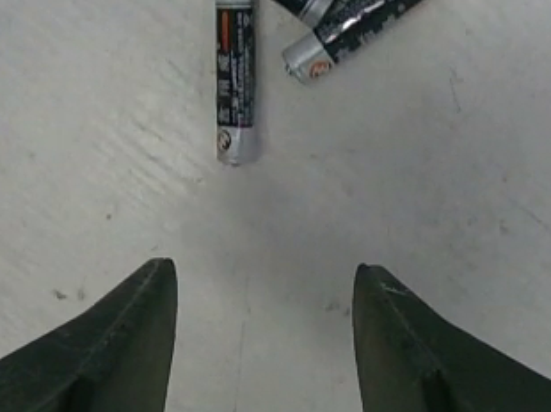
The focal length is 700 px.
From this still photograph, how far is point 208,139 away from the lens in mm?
180

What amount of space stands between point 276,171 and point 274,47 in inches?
1.24

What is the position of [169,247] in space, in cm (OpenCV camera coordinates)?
(-2.9, 1.1, 19.0)

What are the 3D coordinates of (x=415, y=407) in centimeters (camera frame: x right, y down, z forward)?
(1.7, 2.4, 8.4)

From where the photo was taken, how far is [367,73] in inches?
6.76

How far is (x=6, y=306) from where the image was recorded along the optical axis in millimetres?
200

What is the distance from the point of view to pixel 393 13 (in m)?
0.159

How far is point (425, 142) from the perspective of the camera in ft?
0.576

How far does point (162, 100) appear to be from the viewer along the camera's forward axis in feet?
0.584

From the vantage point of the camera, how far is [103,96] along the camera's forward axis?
0.587ft

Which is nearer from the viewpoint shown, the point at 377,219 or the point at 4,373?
the point at 4,373

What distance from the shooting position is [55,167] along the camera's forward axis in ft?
0.610

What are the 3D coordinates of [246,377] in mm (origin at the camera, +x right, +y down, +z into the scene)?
(-8, 49, 200)

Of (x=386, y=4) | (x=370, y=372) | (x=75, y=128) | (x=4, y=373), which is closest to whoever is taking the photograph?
(x=4, y=373)

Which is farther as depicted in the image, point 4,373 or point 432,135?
point 432,135

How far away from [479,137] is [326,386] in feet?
0.266

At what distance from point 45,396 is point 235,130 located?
102 mm

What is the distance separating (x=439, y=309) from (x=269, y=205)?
54 millimetres

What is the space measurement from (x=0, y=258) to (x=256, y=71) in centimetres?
8.9

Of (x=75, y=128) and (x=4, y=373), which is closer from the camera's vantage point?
(x=4, y=373)

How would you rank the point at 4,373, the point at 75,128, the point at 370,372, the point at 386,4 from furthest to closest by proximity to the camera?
the point at 75,128 > the point at 386,4 > the point at 370,372 > the point at 4,373

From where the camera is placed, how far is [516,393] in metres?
0.078
